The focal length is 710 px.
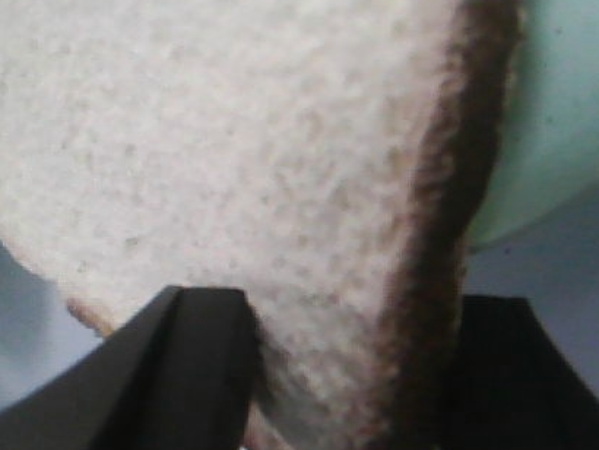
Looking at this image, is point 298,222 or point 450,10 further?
point 298,222

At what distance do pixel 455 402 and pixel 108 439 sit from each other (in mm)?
43

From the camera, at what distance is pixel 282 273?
0.367ft

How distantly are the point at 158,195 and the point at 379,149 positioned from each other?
5.0 cm

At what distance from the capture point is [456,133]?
86 millimetres

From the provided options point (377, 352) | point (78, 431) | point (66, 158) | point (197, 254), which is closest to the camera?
point (78, 431)

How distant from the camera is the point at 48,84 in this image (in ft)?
0.469

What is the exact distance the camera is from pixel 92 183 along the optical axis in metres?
0.142

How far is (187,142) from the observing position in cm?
12.0

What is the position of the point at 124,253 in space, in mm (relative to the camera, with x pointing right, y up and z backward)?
(-33, -5, -141)

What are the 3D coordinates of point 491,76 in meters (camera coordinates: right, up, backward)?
(0.023, 0.018, -0.084)

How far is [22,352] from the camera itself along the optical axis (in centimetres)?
29.2

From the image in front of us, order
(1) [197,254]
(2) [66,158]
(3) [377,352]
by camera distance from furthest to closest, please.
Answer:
(2) [66,158], (1) [197,254], (3) [377,352]

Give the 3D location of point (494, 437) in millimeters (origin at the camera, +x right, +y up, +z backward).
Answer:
(22, -24, -82)

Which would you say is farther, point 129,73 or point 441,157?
point 129,73

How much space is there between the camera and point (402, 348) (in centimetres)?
9.6

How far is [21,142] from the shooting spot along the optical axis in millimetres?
156

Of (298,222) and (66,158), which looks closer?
(298,222)

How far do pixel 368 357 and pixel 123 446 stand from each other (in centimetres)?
3.4

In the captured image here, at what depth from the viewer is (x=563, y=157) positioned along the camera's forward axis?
109mm

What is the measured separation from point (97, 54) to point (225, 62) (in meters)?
0.033

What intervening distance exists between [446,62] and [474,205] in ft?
0.063
